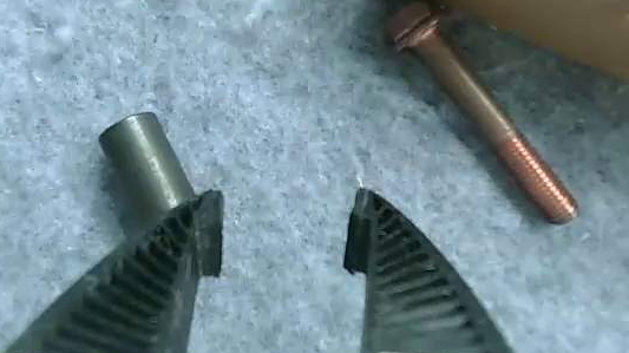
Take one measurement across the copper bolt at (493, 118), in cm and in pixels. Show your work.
Actual size ≈ 7.3 cm
Edge pixels: (399, 12), (576, 211)
Apparent size = √((576 − 399)² + (211 − 12)²) = 266 px
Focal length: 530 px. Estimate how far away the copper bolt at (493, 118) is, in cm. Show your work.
Distance = focal length × actual size ÷ apparent size = 530 × 7.3 ÷ 266 = 14.5 cm
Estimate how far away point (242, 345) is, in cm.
14.9
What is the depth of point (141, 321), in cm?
8.5
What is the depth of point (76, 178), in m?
0.161
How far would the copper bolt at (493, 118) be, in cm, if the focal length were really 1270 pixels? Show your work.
Distance = focal length × actual size ÷ apparent size = 1270 × 7.3 ÷ 266 = 34.9 cm
